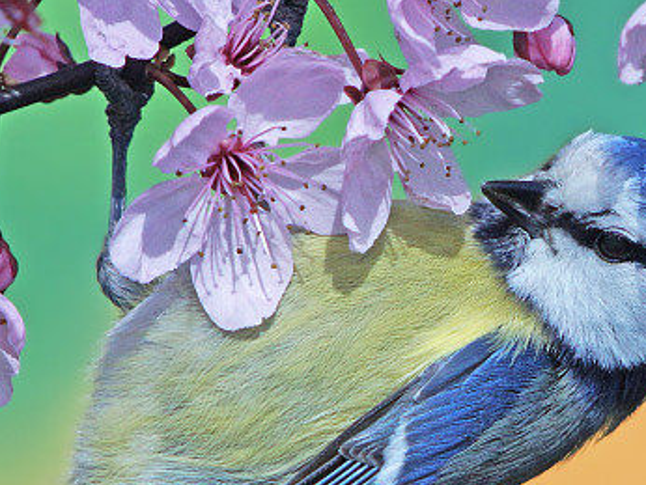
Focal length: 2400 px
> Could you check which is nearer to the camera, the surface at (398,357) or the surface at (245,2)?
surface at (245,2)
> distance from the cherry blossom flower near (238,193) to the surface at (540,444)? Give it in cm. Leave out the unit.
7.0
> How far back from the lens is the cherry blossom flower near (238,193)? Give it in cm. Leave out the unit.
25.4
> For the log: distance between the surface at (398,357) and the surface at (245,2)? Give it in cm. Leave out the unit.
7.0
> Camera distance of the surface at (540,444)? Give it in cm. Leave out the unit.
30.4
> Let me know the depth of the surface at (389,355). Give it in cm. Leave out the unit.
29.8
